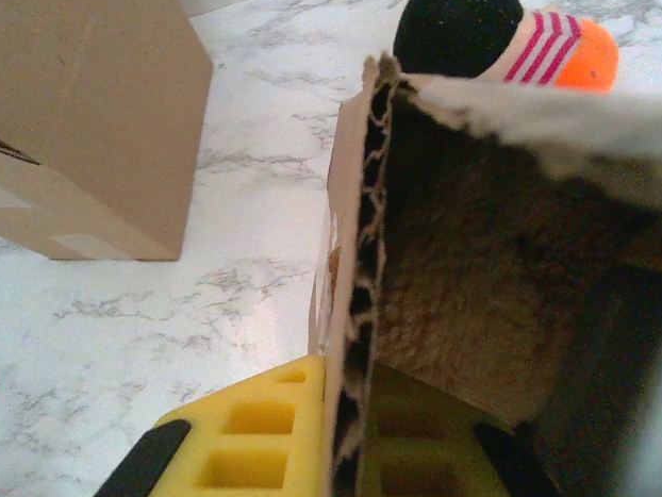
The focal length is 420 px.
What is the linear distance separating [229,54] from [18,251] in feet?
0.98

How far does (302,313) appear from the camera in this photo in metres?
0.34

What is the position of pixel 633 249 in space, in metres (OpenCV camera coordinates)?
(0.115, 0.000, 0.158)

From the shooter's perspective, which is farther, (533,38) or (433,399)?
(533,38)

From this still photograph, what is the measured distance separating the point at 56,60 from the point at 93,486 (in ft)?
1.00

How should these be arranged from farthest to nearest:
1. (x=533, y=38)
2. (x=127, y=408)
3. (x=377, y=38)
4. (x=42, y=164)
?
(x=377, y=38), (x=127, y=408), (x=533, y=38), (x=42, y=164)

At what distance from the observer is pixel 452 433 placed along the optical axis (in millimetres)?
62

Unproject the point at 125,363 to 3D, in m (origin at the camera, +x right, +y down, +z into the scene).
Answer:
(-0.175, 0.098, 0.350)

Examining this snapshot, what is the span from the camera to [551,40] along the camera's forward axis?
1.009ft

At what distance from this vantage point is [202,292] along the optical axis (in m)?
0.36

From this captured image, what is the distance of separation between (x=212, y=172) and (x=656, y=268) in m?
0.35

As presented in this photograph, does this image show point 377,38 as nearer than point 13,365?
No

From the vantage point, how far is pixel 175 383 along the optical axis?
33.6 cm

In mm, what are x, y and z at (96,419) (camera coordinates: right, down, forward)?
(-192, 140, 336)

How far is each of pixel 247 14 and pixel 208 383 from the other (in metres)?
0.40

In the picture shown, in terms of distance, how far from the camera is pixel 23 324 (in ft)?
1.24

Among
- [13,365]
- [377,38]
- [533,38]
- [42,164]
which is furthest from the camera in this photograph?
[377,38]

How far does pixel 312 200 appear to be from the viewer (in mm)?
375

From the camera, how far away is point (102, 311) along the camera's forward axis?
37.0cm

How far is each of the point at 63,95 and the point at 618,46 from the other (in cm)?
45.1

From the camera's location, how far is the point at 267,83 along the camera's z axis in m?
0.43

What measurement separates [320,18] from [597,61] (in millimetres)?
278

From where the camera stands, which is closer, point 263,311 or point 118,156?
point 118,156
